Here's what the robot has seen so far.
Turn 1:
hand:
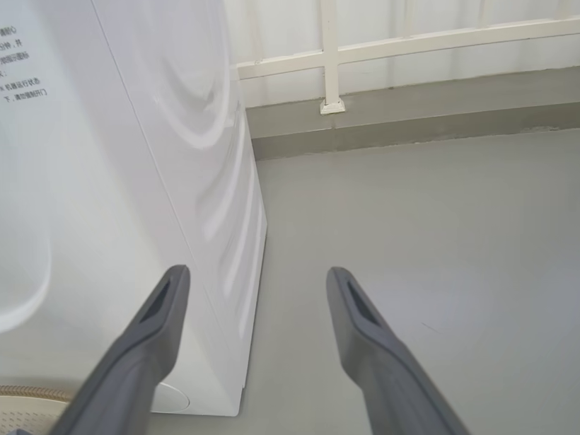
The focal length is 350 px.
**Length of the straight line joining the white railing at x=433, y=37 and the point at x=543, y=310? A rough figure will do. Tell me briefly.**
approx 669 millimeters

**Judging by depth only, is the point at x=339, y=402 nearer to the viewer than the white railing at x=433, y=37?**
yes

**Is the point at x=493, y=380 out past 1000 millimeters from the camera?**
no

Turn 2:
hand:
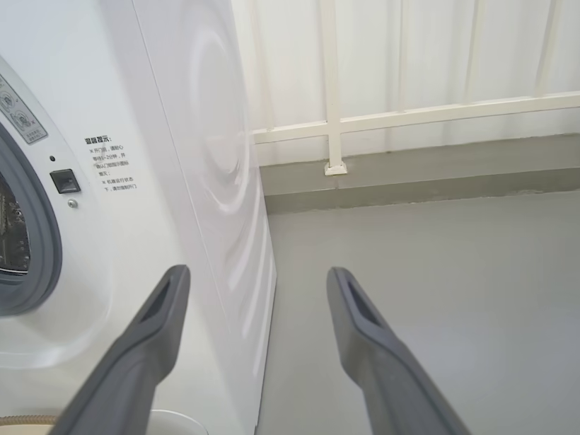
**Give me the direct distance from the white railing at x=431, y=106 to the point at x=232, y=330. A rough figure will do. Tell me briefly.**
About 911 millimeters, straight-line.

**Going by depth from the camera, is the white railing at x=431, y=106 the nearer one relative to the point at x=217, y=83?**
no

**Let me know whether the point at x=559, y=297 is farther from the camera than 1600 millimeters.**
no

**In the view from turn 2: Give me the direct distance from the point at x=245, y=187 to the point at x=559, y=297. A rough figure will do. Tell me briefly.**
Estimated: 610 millimeters.

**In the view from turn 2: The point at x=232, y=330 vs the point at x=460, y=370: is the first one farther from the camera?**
no

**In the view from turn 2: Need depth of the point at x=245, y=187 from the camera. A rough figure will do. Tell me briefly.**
543 millimeters, roughly.

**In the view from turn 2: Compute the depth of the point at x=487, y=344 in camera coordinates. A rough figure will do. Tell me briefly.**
It's about 611 millimeters away.

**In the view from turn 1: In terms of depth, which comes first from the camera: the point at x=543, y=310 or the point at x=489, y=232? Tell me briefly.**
The point at x=543, y=310 is the nearer one.

